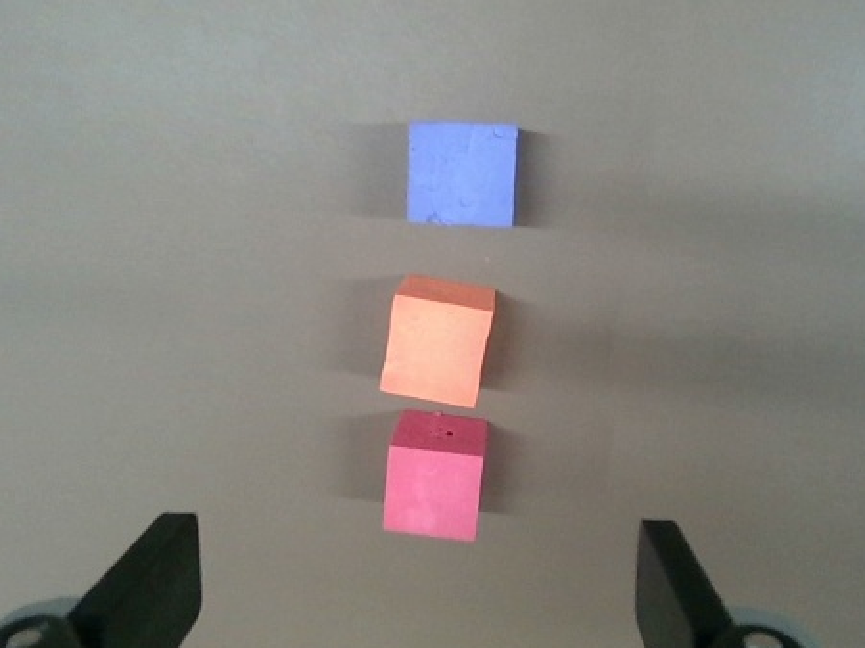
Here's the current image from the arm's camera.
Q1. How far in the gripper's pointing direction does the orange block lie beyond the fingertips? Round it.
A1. The approach-axis offset between the TCP and the orange block is 29 centimeters.

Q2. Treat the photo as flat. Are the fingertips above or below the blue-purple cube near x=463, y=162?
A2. In the photo, the fingertips are below the blue-purple cube near x=463, y=162.

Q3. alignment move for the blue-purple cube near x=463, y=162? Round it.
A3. The alignment correction needed for the blue-purple cube near x=463, y=162 in the end effector's frame is 1 centimeter to the right and 11 centimeters up.

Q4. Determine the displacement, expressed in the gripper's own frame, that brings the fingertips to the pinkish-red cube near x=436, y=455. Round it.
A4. In the end effector's own frame, reaching the pinkish-red cube near x=436, y=455 takes a move of 1 centimeter left, 7 centimeters down and 30 centimeters forward.

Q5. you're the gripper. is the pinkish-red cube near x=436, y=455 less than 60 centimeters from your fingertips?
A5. yes

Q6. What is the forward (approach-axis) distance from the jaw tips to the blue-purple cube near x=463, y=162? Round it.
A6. The fingertips would draw level with the blue-purple cube near x=463, y=162 after a forward move of 27 centimeters.

